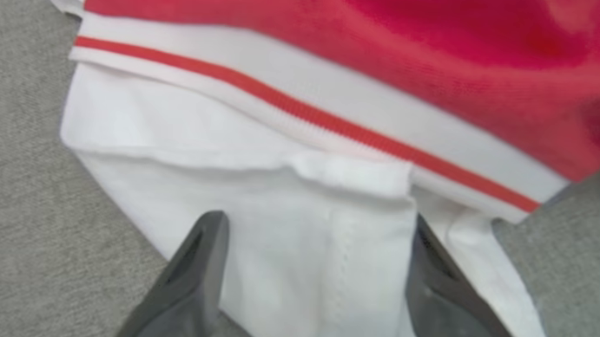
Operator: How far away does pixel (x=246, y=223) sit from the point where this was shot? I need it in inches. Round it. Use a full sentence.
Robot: Measured from the camera, pixel (x=246, y=223) is 4 in away.
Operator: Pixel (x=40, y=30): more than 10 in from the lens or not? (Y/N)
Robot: N
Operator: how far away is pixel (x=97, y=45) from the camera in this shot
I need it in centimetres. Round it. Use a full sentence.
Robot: The estimated depth of pixel (x=97, y=45) from the camera is 12 cm.
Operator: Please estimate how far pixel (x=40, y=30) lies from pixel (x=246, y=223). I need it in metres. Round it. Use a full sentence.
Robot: The distance from pixel (x=40, y=30) to pixel (x=246, y=223) is 0.10 m.
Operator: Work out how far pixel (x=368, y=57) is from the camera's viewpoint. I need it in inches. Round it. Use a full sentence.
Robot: Looking through the camera, pixel (x=368, y=57) is about 3 in away.
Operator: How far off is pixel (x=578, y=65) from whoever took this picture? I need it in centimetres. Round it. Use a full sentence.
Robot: Looking through the camera, pixel (x=578, y=65) is about 9 cm away.
